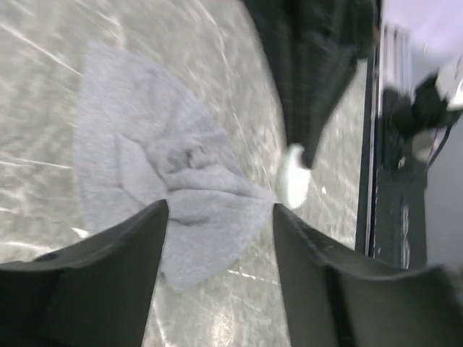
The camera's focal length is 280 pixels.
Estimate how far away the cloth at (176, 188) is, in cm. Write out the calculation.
Physical size ≈ 30.9 cm
Edges: (79, 112), (248, 245)
Apparent size = √((248 − 79)² + (245 − 112)²) = 215 px
Depth = focal length × physical size ÷ apparent size = 280 × 30.9 ÷ 215 = 40.2 cm
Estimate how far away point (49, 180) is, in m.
0.377
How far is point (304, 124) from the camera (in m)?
0.163
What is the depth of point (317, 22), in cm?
13.1
